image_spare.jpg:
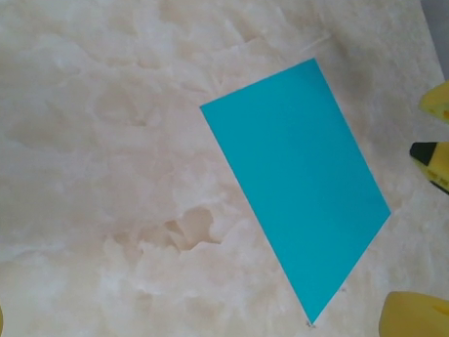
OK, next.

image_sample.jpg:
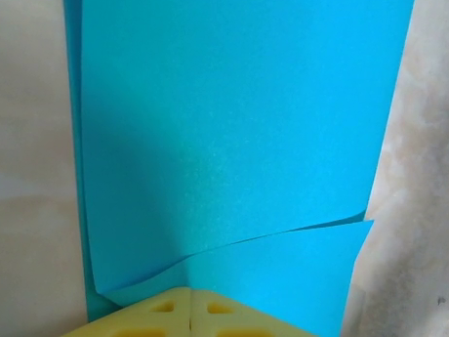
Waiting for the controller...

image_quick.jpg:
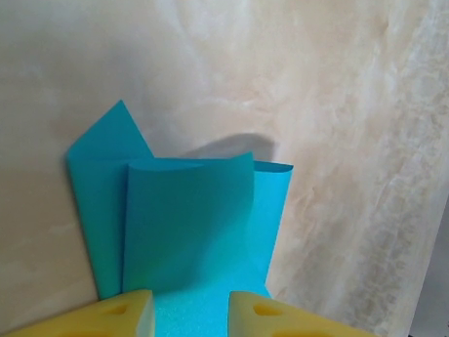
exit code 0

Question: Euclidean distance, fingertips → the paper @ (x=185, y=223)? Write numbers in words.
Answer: Two centimetres.

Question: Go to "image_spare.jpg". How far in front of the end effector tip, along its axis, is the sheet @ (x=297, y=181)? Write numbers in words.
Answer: Twenty-three centimetres.

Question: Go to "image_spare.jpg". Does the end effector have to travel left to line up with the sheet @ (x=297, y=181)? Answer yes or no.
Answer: No.

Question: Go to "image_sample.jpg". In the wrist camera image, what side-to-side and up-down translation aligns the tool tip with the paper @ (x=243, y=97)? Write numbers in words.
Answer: Right: one centimetre, up: five centimetres.

